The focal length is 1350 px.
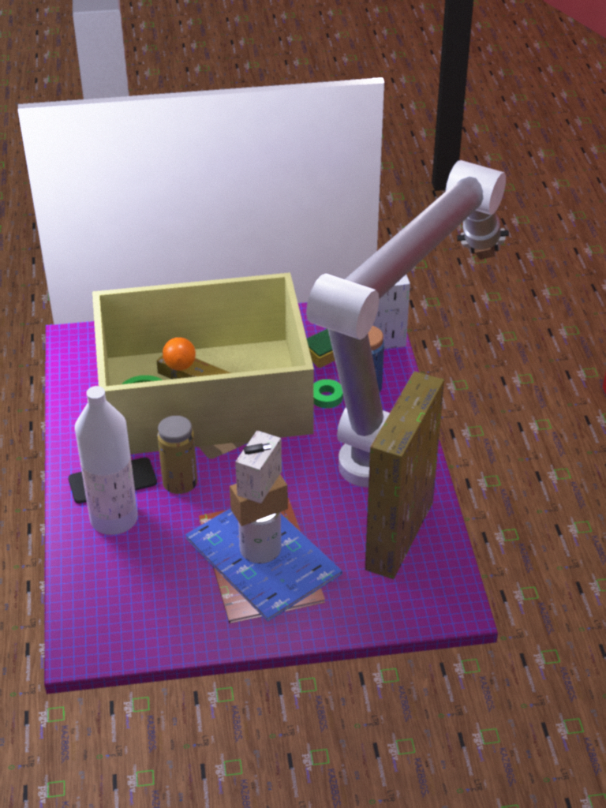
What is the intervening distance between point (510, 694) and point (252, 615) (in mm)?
1142

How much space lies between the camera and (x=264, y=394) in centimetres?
254.9

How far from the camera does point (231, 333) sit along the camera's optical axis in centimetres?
280.9

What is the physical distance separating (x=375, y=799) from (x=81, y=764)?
0.678 metres

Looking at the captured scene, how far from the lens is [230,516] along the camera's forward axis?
8.052 feet

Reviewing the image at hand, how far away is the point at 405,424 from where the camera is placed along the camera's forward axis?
2216 mm

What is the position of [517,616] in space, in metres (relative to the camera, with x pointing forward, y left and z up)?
(3.400, -0.541, -0.537)

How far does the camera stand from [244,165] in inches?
118.50

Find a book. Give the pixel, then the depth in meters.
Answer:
(271, 577), 2.348 meters

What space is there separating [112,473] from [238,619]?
0.335 m

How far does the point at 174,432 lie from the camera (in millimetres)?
2430

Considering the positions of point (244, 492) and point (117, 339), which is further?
point (117, 339)

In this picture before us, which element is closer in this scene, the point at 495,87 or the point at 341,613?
the point at 341,613

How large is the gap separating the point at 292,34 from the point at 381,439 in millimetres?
3815

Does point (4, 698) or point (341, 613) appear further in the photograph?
point (4, 698)

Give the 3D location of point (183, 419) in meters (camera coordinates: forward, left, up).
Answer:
(2.455, 0.218, -0.028)

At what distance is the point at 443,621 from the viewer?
230.3 cm

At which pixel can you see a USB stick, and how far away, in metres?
[256, 448], 2.212 metres

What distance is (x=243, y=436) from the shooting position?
2615 millimetres
